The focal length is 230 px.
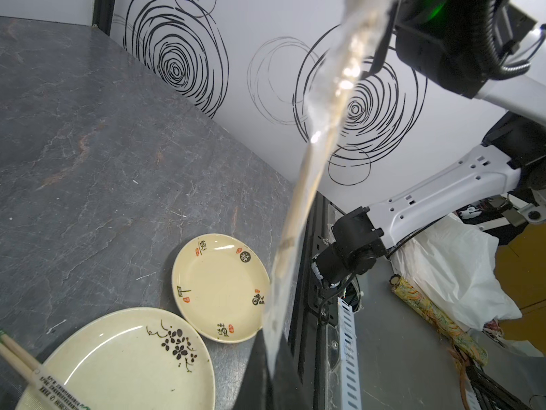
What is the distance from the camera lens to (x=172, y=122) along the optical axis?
512mm

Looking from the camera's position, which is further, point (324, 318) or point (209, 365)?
point (324, 318)

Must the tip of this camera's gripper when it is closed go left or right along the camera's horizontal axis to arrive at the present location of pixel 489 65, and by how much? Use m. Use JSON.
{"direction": "right", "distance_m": 0.167}

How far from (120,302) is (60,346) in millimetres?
62

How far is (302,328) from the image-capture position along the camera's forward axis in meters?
0.37

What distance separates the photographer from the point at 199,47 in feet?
1.98

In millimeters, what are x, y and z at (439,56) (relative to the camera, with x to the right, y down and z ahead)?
(129, -108, 181)

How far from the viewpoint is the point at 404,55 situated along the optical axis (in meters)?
0.22

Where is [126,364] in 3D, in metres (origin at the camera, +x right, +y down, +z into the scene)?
(-0.141, 0.143, 0.215)

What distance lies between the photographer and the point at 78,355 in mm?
195

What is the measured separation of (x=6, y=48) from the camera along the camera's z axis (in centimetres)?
37.1

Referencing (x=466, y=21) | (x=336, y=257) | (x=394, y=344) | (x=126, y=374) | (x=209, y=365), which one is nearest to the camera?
(x=466, y=21)

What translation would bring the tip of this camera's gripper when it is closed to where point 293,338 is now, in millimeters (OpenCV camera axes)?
(33, 141, 257)

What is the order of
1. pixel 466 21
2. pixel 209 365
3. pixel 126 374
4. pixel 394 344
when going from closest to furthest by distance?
pixel 466 21 < pixel 126 374 < pixel 209 365 < pixel 394 344

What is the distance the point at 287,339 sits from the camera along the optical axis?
0.34m

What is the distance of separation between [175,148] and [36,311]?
0.33 meters

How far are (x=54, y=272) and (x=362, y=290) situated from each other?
53.8 cm

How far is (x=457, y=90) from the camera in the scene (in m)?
0.20

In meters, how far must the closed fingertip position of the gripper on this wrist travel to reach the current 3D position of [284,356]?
0.02

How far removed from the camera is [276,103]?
630 mm

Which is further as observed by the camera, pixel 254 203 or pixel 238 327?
pixel 254 203

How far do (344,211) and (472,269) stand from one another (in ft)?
1.13

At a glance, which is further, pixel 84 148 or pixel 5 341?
pixel 84 148

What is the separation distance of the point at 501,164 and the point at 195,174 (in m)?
0.49

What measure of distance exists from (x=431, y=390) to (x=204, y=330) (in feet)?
1.57

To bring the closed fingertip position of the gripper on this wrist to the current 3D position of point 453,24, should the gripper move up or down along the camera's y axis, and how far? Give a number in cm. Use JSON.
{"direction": "up", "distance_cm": 17.3}

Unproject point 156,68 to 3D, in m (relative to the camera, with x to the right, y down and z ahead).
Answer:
(-0.332, -0.363, 0.651)
